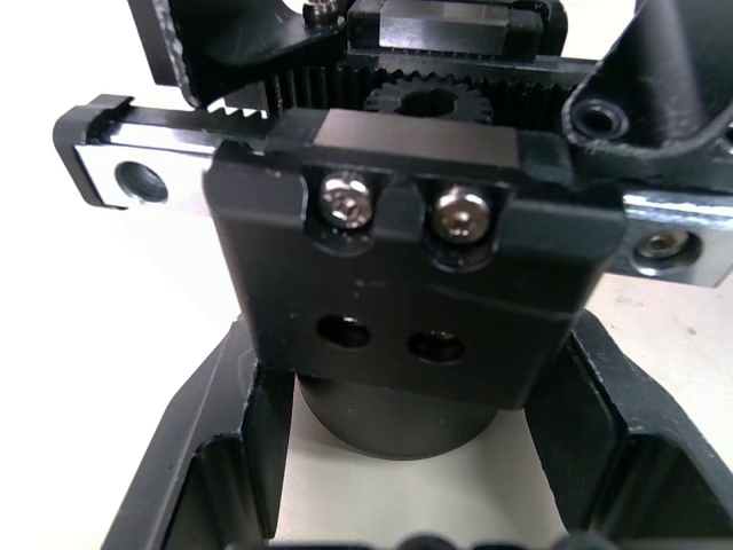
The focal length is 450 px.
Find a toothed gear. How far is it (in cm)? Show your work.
Position in the image: (431, 97)
Endpoints: (371, 92), (491, 103)
Span in pixels = √((491 − 371)² + (103 − 92)²) = 121 px
Physical span ≈ 1.5 cm
Depth = focal length × physical span ÷ span in pixels = 450 × 1.5 ÷ 121 = 5.6 cm
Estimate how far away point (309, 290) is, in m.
0.050
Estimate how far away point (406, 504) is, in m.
0.083
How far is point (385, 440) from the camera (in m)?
0.082
